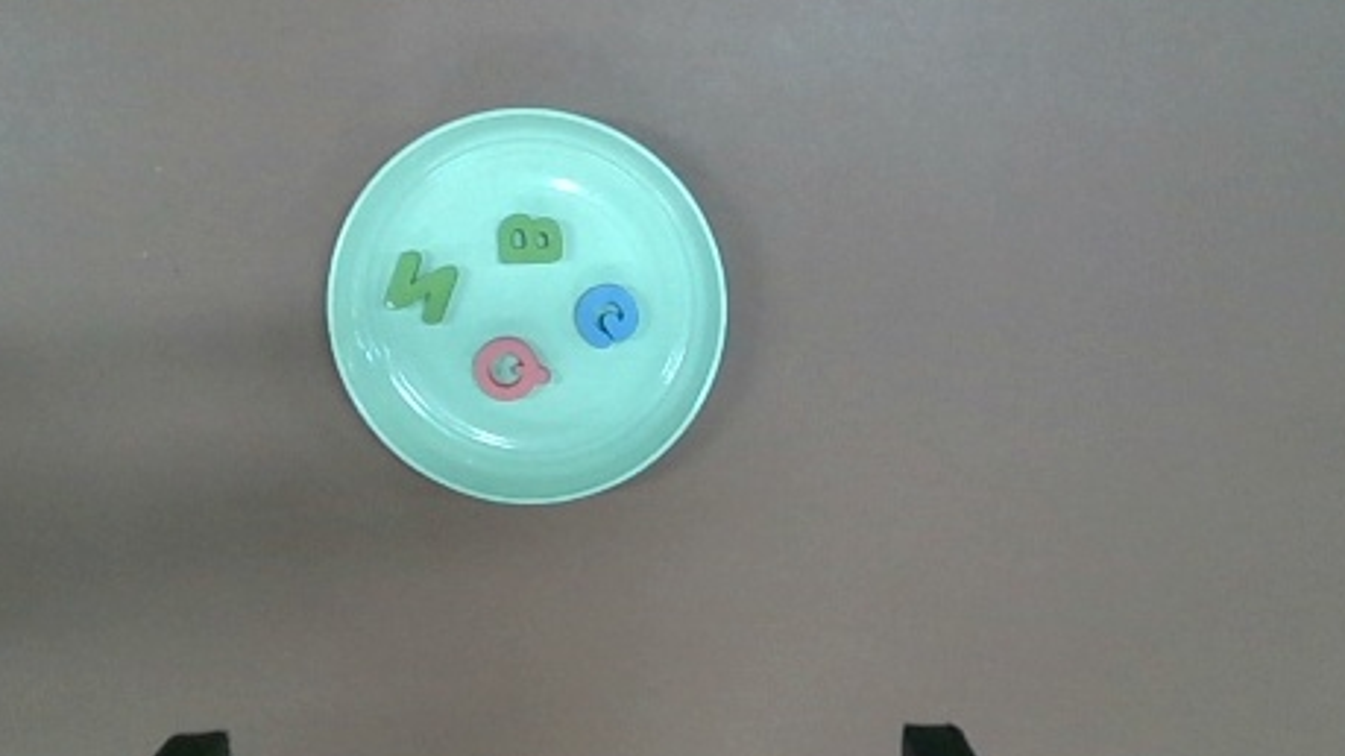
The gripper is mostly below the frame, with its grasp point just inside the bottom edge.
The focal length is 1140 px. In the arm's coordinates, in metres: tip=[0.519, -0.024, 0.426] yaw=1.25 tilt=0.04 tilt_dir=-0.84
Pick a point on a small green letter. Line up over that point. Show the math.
Small green letter: pixel (411, 288)
Where the gripper would land: (630, 327)
Offset right in the picture ≈ -0.111 m
Offset up in the picture ≈ 0.022 m
Picture right, in the arm's axes = (cos(yaw), sin(yaw)) = (cos(1.25), sin(1.25)) = (0.315, 0.949)
Picture up, in the arm's axes = (-sin(yaw), cos(yaw)) = (-0.949, 0.315)
Move = offset right * picture right + offset up * picture up = -0.111 * (0.315, 0.949) + 0.022 * (-0.949, 0.315) = (-0.056, -0.098) m
Target = tip + move = (0.519, -0.024) + (-0.056, -0.098) = (0.463, -0.122) m
Distance to move = sqrt((-0.056)^2 + (-0.098)^2) = 0.113 m
Lined up before moving (within 0.02 m)? 0.113 >= 0.02, so no
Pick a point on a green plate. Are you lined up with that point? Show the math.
Green plate: pixel (528, 288)
Where the gripper would land: (630, 327)
Offset right in the picture ≈ -0.052 m
Offset up in the picture ≈ 0.021 m
Picture right, in the arm's axes = (cos(yaw), sin(yaw)) = (cos(1.25), sin(1.25)) = (0.315, 0.949)
Picture up, in the arm's axes = (-sin(yaw), cos(yaw)) = (-0.949, 0.315)
Move = offset right * picture right + offset up * picture up = -0.052 * (0.315, 0.949) + 0.021 * (-0.949, 0.315) = (-0.036, -0.043) m
Target = tip + move = (0.519, -0.024) + (-0.036, -0.043) = (0.483, -0.067) m
Distance to move = sqrt((-0.036)^2 + (-0.043)^2) = 0.056 m
Lined up (within 0.02 m)? 0.056 >= 0.02, so no
